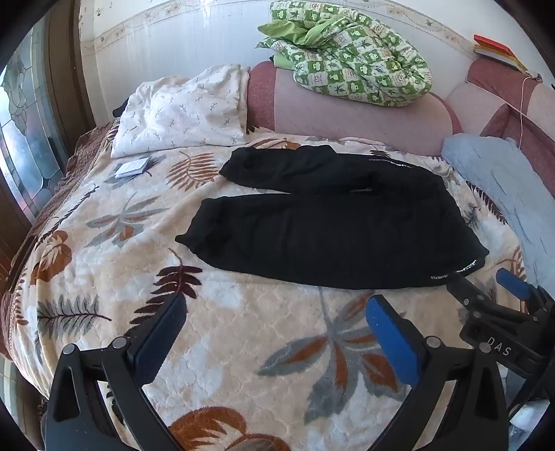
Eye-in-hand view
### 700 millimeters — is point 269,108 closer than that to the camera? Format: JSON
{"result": true}

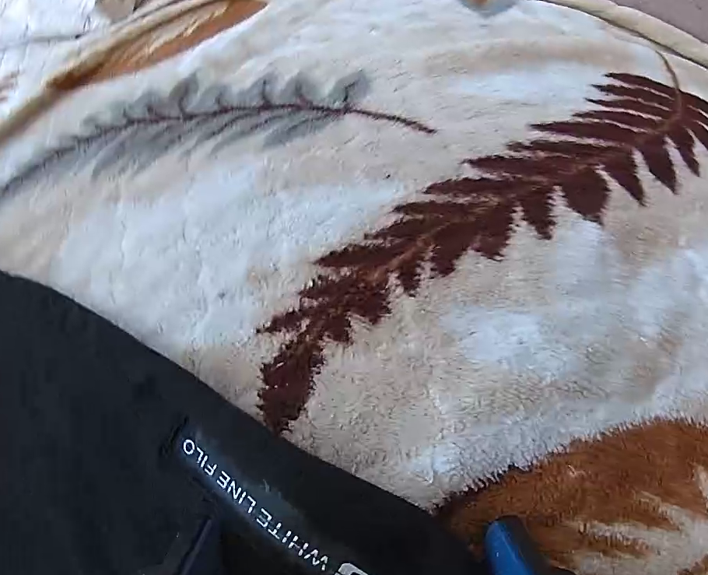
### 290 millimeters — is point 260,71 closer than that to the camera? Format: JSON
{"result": true}

